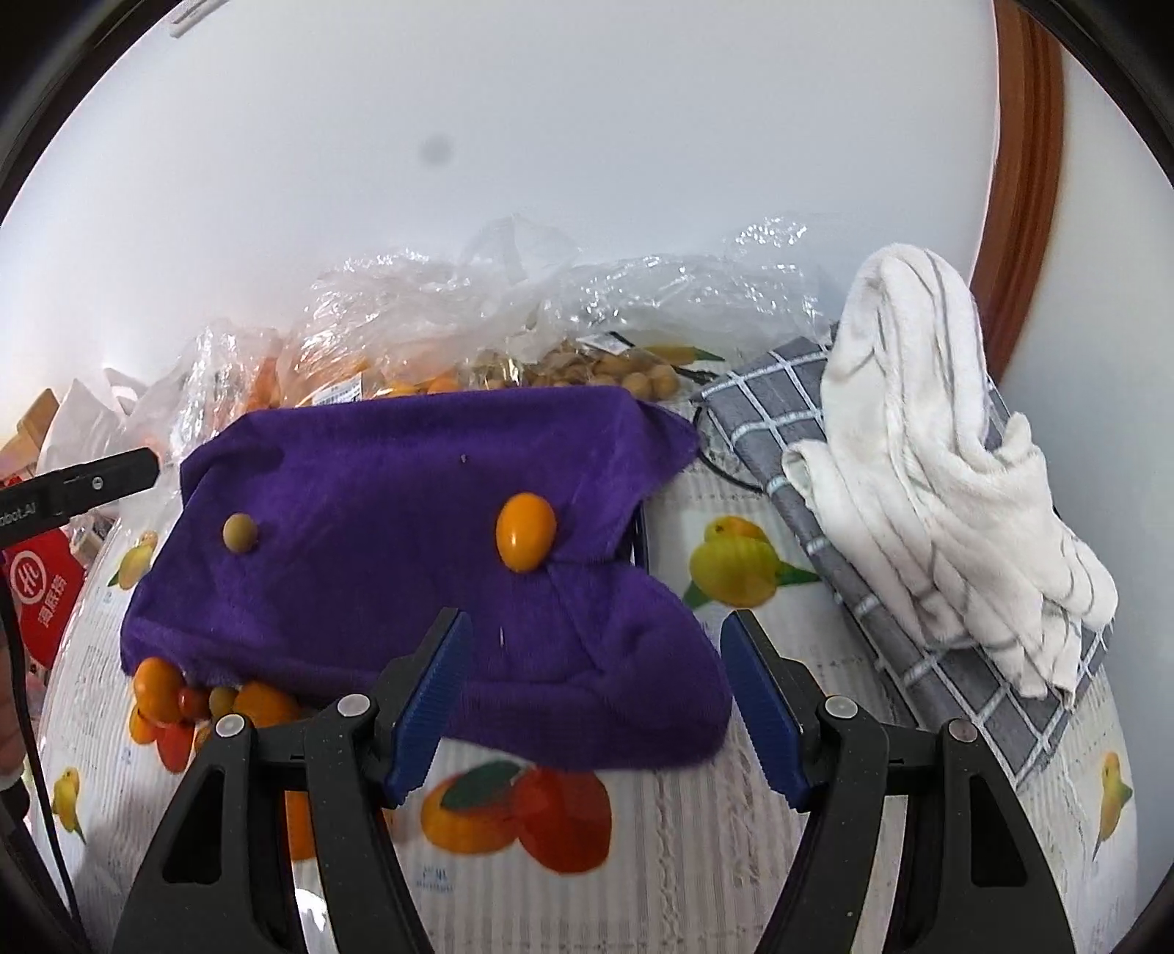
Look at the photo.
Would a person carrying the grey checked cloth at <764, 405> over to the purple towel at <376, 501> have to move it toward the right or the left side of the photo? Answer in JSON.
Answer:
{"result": "left"}
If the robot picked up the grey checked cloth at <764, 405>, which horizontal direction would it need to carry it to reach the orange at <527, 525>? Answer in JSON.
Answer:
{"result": "left"}
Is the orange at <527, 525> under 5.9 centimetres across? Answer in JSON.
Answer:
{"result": true}
